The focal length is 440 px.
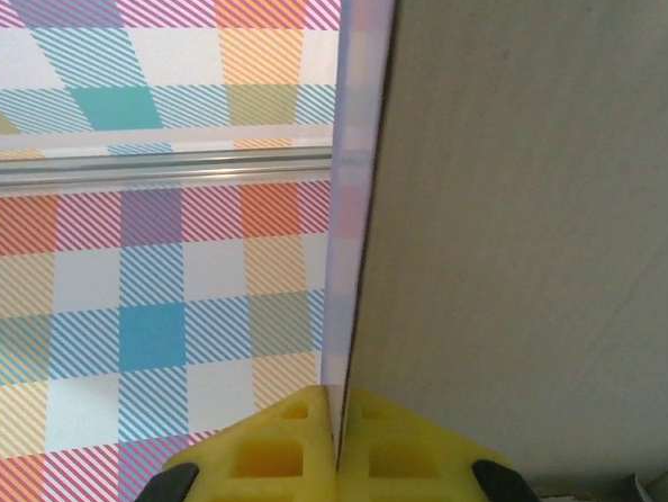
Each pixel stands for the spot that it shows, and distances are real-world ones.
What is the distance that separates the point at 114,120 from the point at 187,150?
0.112 metres

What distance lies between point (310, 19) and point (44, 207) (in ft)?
1.540

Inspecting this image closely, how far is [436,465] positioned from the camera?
0.065 meters

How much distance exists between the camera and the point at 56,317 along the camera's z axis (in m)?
0.589

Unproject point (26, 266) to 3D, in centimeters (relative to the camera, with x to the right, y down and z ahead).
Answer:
(-42.7, 2.1, 60.2)

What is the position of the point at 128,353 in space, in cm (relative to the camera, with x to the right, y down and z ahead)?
(-27.7, 13.9, 58.9)

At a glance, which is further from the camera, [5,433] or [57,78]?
[5,433]

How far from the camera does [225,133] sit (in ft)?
2.026

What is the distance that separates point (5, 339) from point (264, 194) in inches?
15.80

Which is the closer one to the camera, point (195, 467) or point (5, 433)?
point (195, 467)

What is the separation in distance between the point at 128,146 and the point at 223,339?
303 millimetres

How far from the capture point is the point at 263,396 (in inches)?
23.55

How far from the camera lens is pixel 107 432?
55.8 cm

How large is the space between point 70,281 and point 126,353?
0.130 meters

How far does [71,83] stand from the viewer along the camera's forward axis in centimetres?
48.7

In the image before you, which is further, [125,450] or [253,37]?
[125,450]

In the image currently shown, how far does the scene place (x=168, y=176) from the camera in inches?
25.87

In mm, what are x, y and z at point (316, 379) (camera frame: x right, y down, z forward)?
(-24, 179, 614)

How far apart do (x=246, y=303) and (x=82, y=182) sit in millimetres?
299

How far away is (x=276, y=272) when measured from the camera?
2.135 feet

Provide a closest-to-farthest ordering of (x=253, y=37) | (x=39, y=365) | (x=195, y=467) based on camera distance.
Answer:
1. (x=195, y=467)
2. (x=253, y=37)
3. (x=39, y=365)

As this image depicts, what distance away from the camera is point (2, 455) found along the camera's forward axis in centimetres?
53.5

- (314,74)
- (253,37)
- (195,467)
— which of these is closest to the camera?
(195,467)
